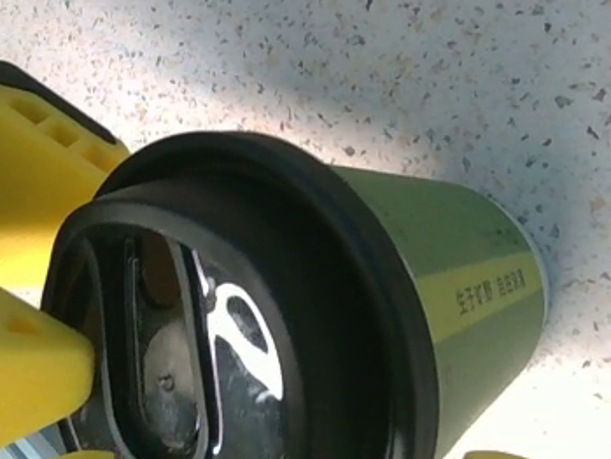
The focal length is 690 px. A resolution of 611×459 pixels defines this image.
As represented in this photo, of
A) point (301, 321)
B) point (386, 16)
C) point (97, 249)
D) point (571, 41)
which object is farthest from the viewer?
point (386, 16)

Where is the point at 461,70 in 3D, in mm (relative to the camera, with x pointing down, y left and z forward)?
(-48, -47, 208)

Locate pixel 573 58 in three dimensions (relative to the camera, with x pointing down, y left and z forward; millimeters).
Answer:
(-46, -73, 189)

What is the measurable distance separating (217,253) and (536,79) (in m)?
0.129

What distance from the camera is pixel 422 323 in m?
0.107

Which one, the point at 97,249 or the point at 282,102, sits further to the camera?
the point at 282,102

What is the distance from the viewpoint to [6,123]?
0.165 meters

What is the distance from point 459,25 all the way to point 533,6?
0.073ft

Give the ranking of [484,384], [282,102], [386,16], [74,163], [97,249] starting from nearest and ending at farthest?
[97,249] → [484,384] → [74,163] → [386,16] → [282,102]

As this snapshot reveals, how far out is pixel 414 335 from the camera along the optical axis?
4.12 inches

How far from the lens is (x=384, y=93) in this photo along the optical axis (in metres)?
0.225

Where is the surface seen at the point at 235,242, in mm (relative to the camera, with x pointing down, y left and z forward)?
(2, 11, 103)

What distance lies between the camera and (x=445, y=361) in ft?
0.387

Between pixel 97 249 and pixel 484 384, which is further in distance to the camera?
pixel 484 384

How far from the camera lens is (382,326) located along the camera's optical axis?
104 mm

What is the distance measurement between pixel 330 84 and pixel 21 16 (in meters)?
0.200

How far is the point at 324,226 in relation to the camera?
10.8 centimetres

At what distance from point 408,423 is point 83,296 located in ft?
0.216

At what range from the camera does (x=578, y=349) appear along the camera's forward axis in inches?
7.62

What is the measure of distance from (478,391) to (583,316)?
6.8cm

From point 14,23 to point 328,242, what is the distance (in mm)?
310

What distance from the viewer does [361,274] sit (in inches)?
4.13
